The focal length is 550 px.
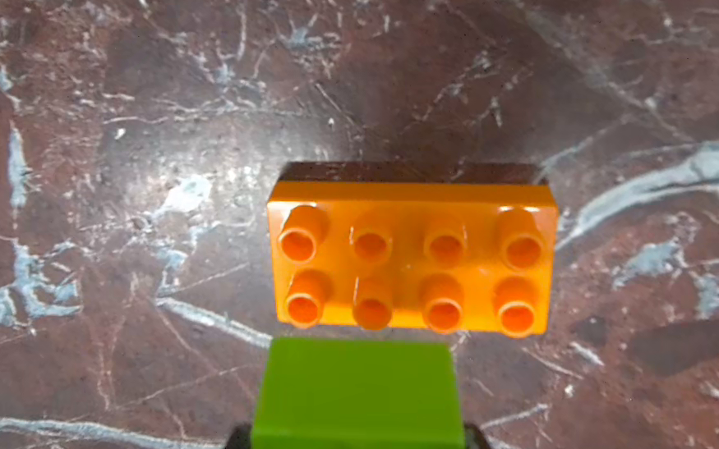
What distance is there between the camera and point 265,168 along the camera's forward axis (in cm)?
13.3

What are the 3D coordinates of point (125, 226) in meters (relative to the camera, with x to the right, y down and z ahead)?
(-0.061, 0.000, 0.144)

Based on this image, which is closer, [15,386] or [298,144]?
[298,144]

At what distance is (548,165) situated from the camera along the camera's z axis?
126 millimetres

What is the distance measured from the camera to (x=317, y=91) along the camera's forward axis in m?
0.12

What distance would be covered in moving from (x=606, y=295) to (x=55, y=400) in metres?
0.16

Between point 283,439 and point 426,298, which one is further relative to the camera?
point 426,298

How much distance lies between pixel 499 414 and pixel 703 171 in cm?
8.0

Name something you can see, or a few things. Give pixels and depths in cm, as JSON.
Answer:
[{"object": "lime brick", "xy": [357, 402], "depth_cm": 9.3}]

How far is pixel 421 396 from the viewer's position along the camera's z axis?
0.09m

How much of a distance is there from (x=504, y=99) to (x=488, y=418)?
8.6cm

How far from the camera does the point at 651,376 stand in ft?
0.49

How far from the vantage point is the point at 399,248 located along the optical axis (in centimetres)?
12.8

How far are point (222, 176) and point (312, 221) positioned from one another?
27 millimetres

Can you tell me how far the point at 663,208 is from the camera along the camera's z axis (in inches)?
5.03

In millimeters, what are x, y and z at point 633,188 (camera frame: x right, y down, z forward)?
(62, -8, 126)

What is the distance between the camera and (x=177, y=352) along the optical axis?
0.16 meters

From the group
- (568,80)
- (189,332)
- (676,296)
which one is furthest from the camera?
(189,332)
